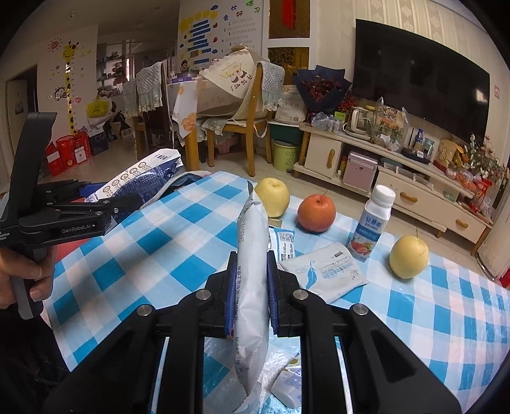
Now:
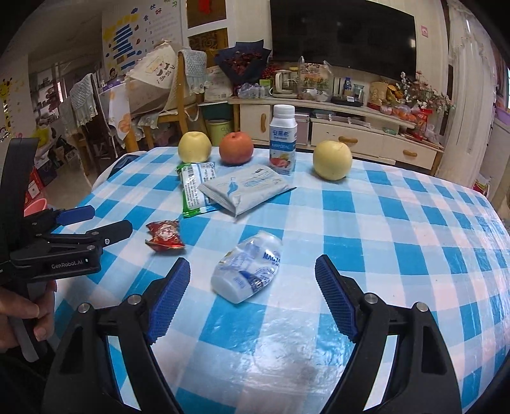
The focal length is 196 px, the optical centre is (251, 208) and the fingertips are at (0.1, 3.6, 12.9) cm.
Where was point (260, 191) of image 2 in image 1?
[337, 289]
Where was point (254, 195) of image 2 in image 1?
[331, 293]
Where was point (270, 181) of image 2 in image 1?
[347, 273]
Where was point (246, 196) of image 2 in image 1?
[323, 295]
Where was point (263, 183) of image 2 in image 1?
[341, 275]
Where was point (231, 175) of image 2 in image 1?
[311, 258]
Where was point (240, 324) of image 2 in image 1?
out of view
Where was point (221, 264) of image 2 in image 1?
[285, 372]
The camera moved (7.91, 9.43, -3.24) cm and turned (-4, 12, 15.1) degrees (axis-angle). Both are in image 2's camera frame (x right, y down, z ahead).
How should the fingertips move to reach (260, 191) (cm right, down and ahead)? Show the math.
In image 1: (337, 289)
Lens distortion: too large to triangulate
Depth ≈ 30.1 cm
Right of the camera = (x - centre x) * depth / focal length = (260 - 251) * 30.1 / 196 = 1.4 cm
Down from the camera = (y - centre y) * depth / focal length = (191 - 208) * 30.1 / 196 = -2.6 cm
From the fingertips = (right, down, depth) - fingertips = (1.4, -2.6, 30.1) - (0.1, 3.6, 12.9) = (1.3, -6.2, 17.2) cm
Would the fingertips close on that exact spot? no
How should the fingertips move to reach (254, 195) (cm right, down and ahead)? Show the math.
In image 1: (331, 293)
Lens distortion: too large to triangulate
Depth ≈ 29.3 cm
Right of the camera ≈ 0.3 cm
Down from the camera ≈ -1.9 cm
From the fingertips = (right, down, depth) - fingertips = (0.3, -1.9, 29.3) - (0.1, 3.6, 12.9) = (0.2, -5.5, 16.4) cm
Would the fingertips close on that exact spot? no
